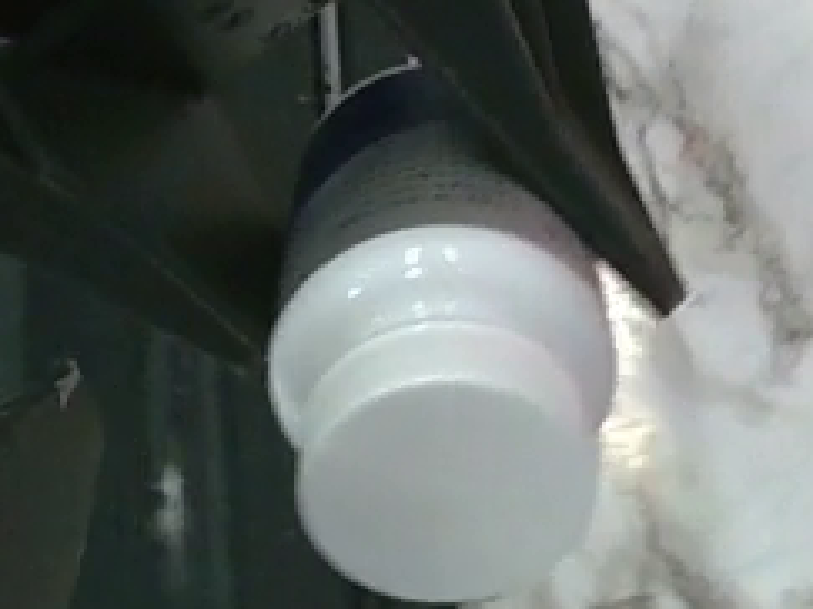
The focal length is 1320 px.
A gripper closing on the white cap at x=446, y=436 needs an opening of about 3.7 cm.
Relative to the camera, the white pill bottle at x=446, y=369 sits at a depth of 16.3 cm.
